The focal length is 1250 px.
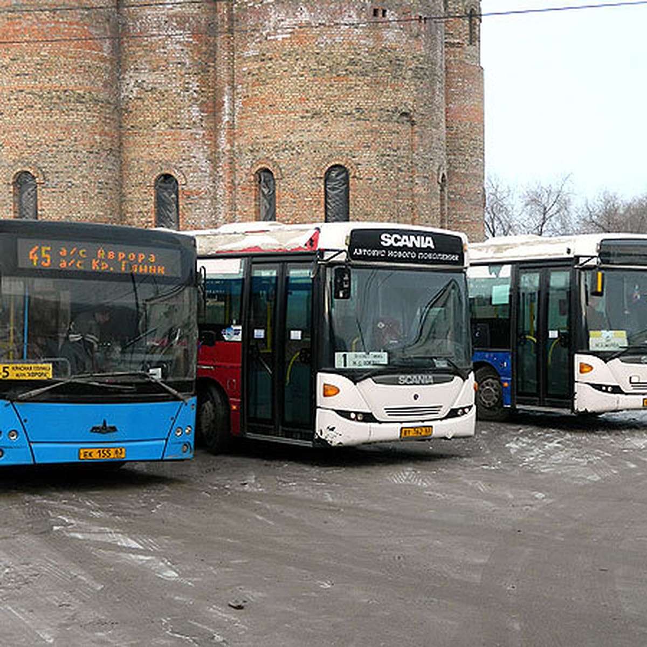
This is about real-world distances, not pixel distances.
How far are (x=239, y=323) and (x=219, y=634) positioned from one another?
30.4 ft

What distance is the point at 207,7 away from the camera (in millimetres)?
35062

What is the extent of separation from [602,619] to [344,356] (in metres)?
7.70

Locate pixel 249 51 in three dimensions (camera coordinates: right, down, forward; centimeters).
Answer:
(-197, -729, 3350)

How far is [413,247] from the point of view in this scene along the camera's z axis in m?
15.6

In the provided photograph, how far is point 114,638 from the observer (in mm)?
7148

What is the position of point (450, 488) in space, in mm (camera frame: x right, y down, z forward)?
(1359, 1768, 13383)

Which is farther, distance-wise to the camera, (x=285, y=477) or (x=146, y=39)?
(x=146, y=39)

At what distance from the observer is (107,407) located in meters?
12.9

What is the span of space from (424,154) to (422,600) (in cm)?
2683

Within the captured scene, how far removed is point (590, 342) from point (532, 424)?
2164 millimetres

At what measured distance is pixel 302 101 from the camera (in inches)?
1288

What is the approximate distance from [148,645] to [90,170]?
2842 centimetres

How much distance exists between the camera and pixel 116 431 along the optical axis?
12945 mm

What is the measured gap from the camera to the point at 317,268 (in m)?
15.2

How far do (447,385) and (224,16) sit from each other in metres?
21.7

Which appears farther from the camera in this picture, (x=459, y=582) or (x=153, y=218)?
(x=153, y=218)

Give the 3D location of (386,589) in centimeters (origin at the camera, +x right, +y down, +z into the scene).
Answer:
(43, 180, 848)

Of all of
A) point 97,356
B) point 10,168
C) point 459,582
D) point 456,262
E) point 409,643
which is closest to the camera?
point 409,643

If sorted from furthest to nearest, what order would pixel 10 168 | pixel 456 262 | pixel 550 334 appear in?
pixel 10 168 > pixel 550 334 > pixel 456 262

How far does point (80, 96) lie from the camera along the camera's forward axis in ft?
111

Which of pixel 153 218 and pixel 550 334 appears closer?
pixel 550 334

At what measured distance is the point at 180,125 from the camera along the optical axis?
35125 millimetres
